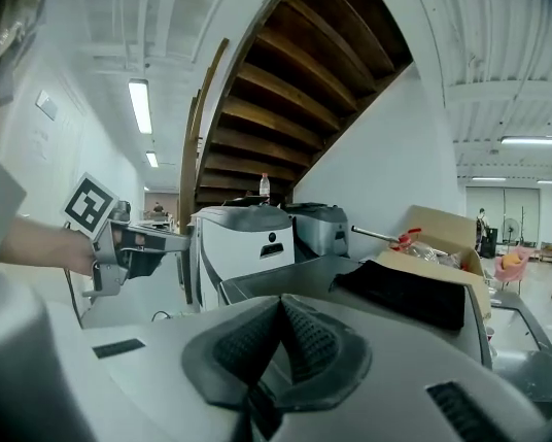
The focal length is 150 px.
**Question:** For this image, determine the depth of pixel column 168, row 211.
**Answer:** It's roughly 150.5 in from the lens.

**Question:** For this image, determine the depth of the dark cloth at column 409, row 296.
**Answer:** It's roughly 11.4 in from the lens.

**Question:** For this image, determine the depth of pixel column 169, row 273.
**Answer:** It's roughly 89.5 in from the lens.

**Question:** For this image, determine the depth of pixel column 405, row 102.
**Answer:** It's roughly 36.2 in from the lens.

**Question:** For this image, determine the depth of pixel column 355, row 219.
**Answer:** It's roughly 57.8 in from the lens.

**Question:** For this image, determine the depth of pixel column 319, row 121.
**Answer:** It's roughly 50.7 in from the lens.

